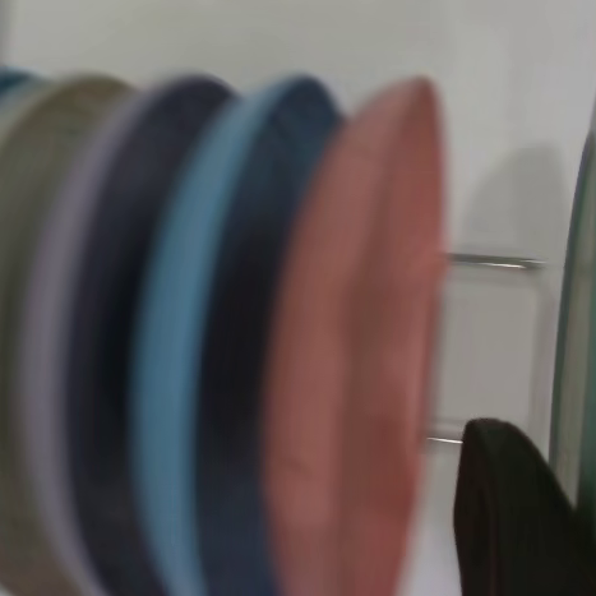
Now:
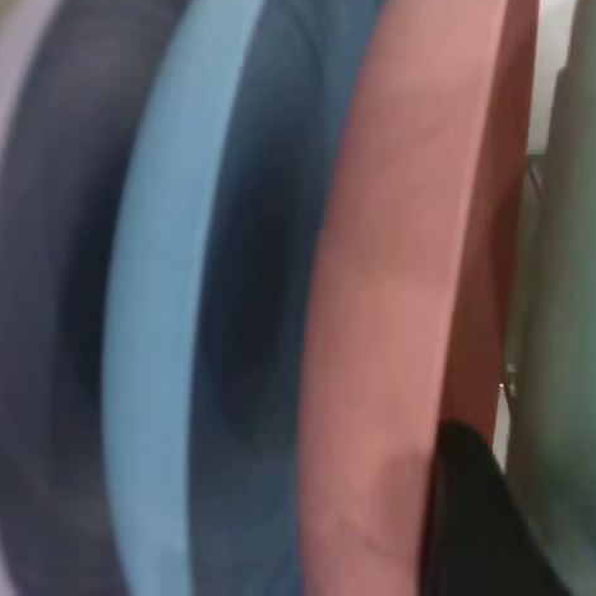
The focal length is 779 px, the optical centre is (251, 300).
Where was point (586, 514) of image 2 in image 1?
moved
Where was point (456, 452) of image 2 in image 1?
on the gripper
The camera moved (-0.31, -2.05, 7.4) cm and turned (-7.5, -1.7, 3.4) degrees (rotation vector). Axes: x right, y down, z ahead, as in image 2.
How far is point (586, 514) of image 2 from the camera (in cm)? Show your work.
Match in image 1: it moved, so can't triangulate
Depth by eye ≈ 12.1 cm
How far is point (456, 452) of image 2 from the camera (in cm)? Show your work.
Match in image 1: it moves with the camera, so can't triangulate
Depth by eye ≈ 10.3 cm
